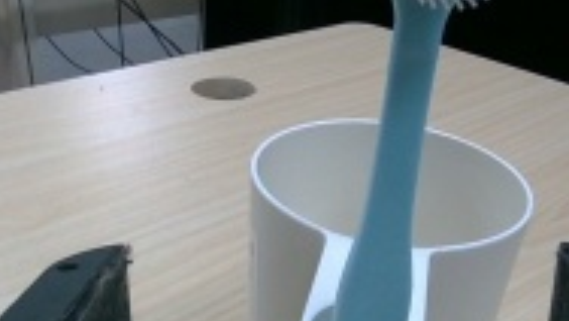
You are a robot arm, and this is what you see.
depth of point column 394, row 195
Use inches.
3.8 inches.
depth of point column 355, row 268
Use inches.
4.0 inches.
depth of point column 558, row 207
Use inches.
14.4 inches.
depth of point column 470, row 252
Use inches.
5.7 inches.
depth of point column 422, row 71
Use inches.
3.5 inches.
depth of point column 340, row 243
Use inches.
5.5 inches.
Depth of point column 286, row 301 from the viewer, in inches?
6.5 inches.
